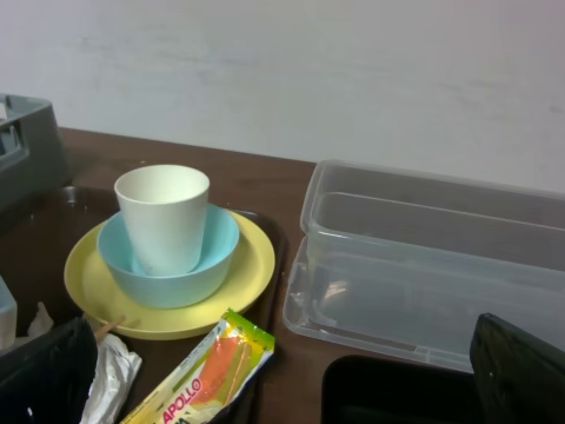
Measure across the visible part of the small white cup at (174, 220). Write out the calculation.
True size ≈ 6.5 cm
Opposite edges: (124, 220), (205, 220)
Apparent size = 205 - 124 = 81 px
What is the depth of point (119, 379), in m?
0.256
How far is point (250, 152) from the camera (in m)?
0.617
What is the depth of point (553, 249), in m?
0.355
